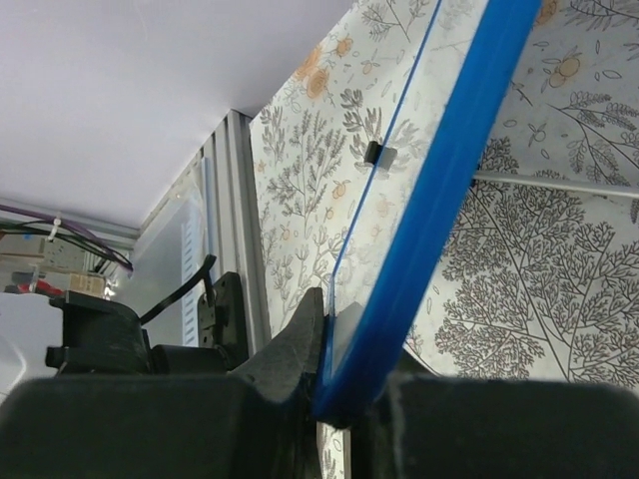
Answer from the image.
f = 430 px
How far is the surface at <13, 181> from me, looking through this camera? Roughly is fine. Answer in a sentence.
Seen from the camera, the surface at <13, 181> lies at a depth of 0.56 m.
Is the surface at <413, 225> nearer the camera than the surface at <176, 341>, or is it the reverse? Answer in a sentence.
Weighing the surface at <413, 225> against the surface at <176, 341> for camera distance, the nearer is the surface at <413, 225>.
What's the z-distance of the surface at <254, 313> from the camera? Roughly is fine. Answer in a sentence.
The photo places the surface at <254, 313> at a depth of 0.38 m.
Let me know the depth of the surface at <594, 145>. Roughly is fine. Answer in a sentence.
From where the picture was taken, the surface at <594, 145> is about 0.19 m away.
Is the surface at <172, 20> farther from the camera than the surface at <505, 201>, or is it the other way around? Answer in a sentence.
Comparing the surface at <505, 201> and the surface at <172, 20>, the more distant object is the surface at <172, 20>.
